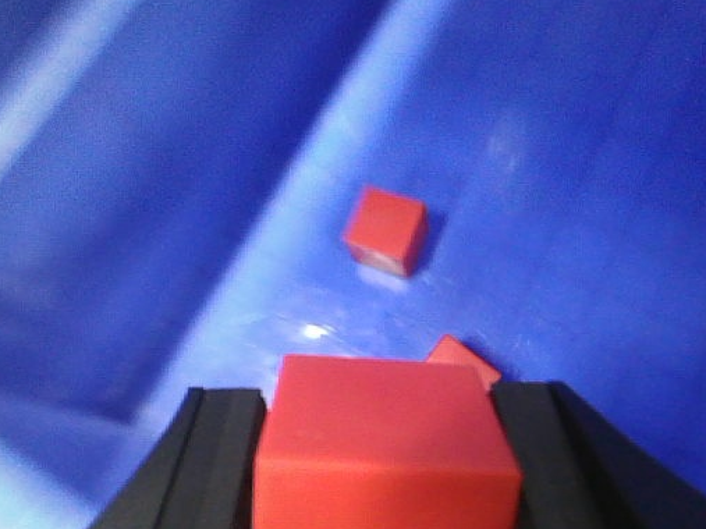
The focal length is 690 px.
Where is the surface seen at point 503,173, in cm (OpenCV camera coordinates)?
(9.0, -5.5, 41.0)

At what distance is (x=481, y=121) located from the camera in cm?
42.4

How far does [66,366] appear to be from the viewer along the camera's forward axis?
351mm

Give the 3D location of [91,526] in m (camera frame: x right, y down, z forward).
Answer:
(-0.029, 0.029, 0.080)

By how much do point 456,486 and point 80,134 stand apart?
256mm

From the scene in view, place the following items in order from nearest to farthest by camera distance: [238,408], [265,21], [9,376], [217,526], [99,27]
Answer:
[217,526] < [238,408] < [99,27] < [9,376] < [265,21]

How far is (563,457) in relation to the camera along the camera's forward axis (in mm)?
93

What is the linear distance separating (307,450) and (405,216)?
0.952ft

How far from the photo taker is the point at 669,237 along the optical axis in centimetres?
38.0

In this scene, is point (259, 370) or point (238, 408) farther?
point (259, 370)

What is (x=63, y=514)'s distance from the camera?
0.750 feet

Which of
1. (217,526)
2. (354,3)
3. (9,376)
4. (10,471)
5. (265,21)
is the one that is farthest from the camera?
(354,3)

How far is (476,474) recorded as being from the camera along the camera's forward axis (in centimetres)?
8.5

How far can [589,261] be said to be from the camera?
1.257 feet

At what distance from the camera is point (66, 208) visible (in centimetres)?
30.4

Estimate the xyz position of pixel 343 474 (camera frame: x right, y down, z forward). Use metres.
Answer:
(-0.001, 0.026, 0.087)

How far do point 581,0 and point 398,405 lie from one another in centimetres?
41.7

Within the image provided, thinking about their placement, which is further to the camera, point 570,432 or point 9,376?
point 9,376

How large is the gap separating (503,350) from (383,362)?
0.274 metres

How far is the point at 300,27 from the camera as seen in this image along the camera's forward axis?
402mm

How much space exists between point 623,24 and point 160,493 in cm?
43.6

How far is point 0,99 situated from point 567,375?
0.342 metres

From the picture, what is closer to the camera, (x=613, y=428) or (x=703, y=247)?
(x=613, y=428)
